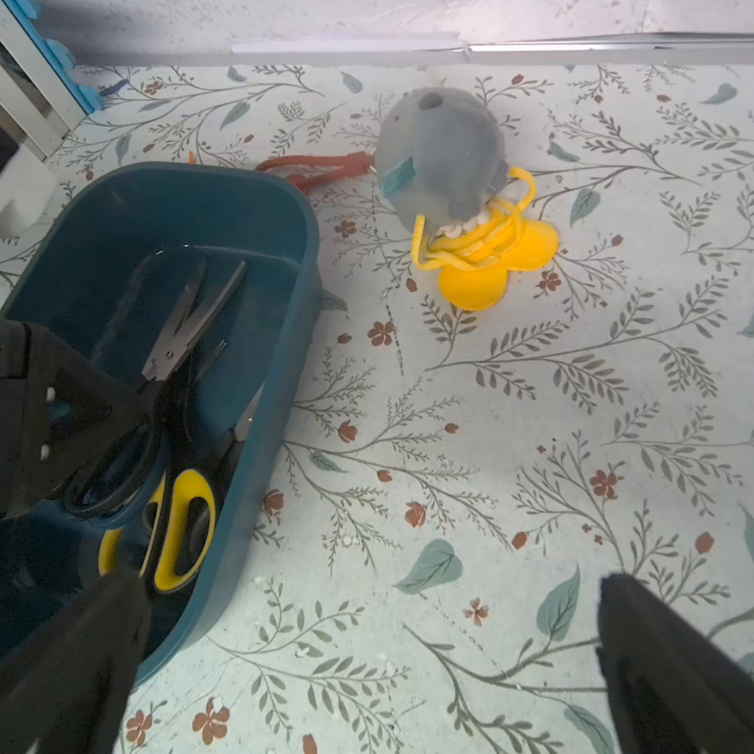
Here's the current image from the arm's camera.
Figure out whether the yellow-and-black scissors seen at [187, 501] lies left or right of the hand. Answer in a sentence.
=> It's left for the yellow-and-black scissors seen at [187, 501].
find the forward offset of the yellow-and-black scissors seen at [187, 501] from the fingertips along the gripper's pointing direction
Answer in a sentence.
=> It's 13.3 cm.
